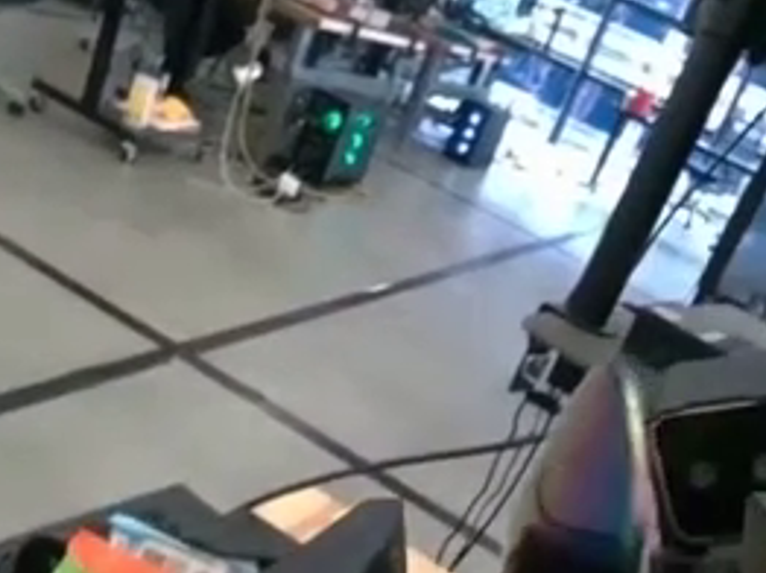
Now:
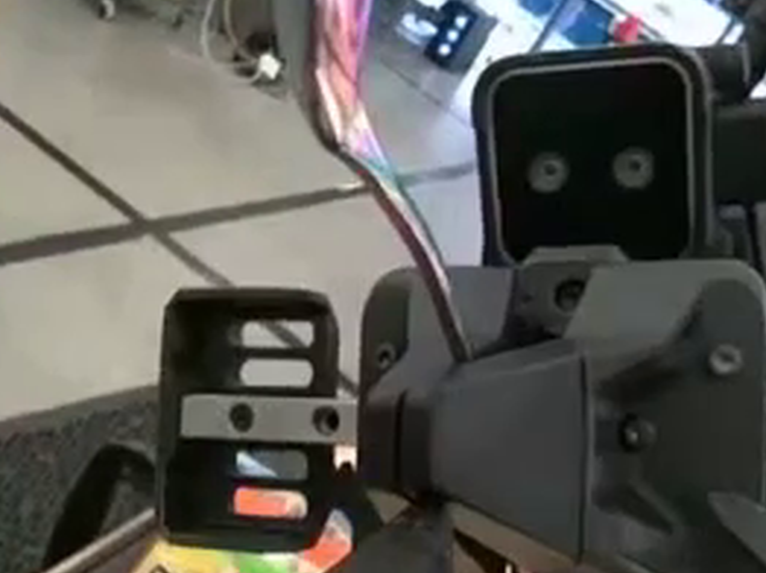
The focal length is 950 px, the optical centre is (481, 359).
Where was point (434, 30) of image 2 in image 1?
[450, 131]
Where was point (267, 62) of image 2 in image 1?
[286, 182]
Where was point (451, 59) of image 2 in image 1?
[471, 156]
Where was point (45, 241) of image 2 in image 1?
[76, 375]
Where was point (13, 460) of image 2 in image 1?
out of view
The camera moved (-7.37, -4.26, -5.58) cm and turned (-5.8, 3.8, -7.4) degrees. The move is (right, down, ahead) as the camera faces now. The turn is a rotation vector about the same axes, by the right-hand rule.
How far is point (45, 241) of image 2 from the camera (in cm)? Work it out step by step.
In image 1: (76, 375)
Lens distortion: small
Without the rotation = (76, 375) rotated by (5.8, -3.8, 7.4) degrees = (4, 219)
Parallax in x = 4 - 45 = -41 px
Pixels from centre = 4 - 481 = -477 px
Depth = (focal length * move right - pixels from centre * move ahead) / parallax = (950 * (-7.37) - (-477) * (-5.58)) / (-41) = (-7001.5 - 2661.66) / (-41) = -9663.16 / (-41) = 235.7 cm
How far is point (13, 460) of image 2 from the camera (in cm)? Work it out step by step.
In image 1: out of view, so can't triangulate
Depth by eye: about 96.3 cm
